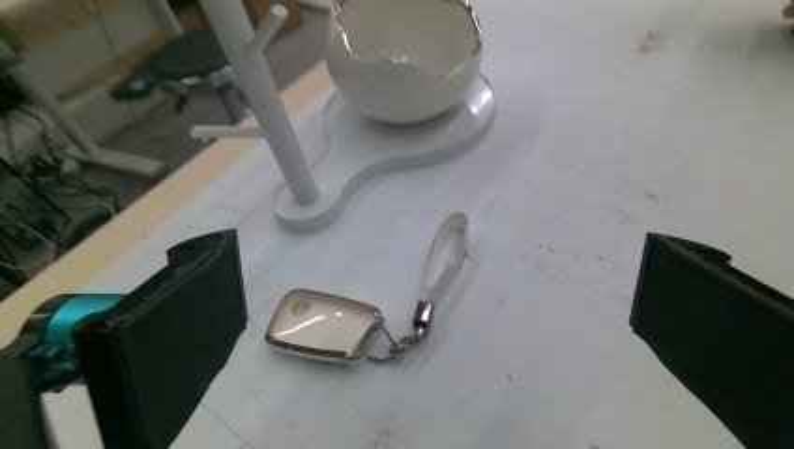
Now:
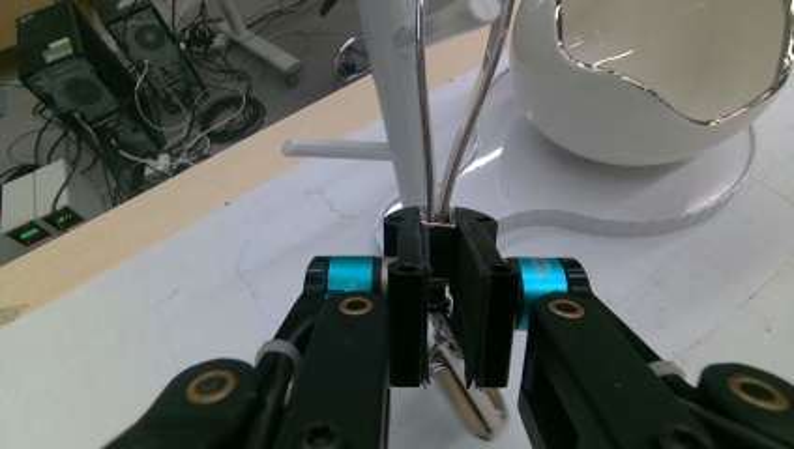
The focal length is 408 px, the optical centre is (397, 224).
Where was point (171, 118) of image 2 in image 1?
[29, 255]
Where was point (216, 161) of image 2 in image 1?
[122, 218]
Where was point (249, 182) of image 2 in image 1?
[159, 222]
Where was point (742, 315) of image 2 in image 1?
[512, 180]
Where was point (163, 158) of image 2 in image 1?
hidden
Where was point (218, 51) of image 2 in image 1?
[69, 175]
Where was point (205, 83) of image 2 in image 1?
[62, 208]
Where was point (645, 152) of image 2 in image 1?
[425, 103]
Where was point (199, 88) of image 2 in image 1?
[57, 215]
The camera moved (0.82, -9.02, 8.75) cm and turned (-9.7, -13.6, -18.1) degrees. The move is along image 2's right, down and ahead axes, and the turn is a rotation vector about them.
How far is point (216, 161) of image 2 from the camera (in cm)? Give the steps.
In image 1: (122, 218)
Lens distortion: small
Corrected for the turn = (122, 218) rotated by (9.7, 13.6, 18.1) degrees = (262, 89)
Parallax in y = 89 - 161 = -72 px
Pixels from centre = 89 - 224 = -135 px
Depth = (focal length * move down - pixels from centre * move ahead) / parallax = (408 * (-9.02) - (-135) * 8.75) / (-72) = (-3680.16 - (-1181.25)) / (-72) = -2498.91 / (-72) = 34.7 cm
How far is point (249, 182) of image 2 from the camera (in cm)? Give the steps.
In image 1: (159, 222)
Lens distortion: small
Corrected for the turn = (159, 222) rotated by (9.7, 13.6, 18.1) degrees = (291, 102)
Parallax in y = 102 - 182 = -80 px
Pixels from centre = 102 - 224 = -122 px
Depth = (focal length * move down - pixels from centre * move ahead) / parallax = (408 * (-9.02) - (-122) * 8.75) / (-80) = (-3680.16 - (-1067.5)) / (-80) = -2612.66 / (-80) = 32.7 cm
